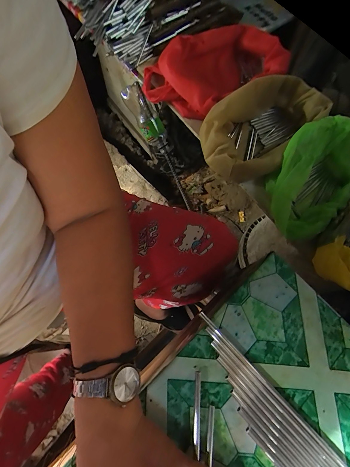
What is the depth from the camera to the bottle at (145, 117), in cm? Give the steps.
Edge pixels: (128, 85), (164, 150)
Real size parallel to the image plane ≈ 18.7 cm
Size in pixels = √((164 - 128)² + (150 - 85)²) = 74 px
Focal length ≈ 230 px
Distance = focal length · real size / size in pixels = 230 · 18.7 / 74 = 58.1 cm
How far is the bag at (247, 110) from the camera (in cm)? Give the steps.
Edge pixels: (301, 80), (213, 171)
Real size parallel to the image plane ≈ 27.2 cm
Size in pixels = √((301 - 213)² + (171 - 80)²) = 127 px
Distance = focal length · real size / size in pixels = 230 · 27.2 / 127 = 49.3 cm
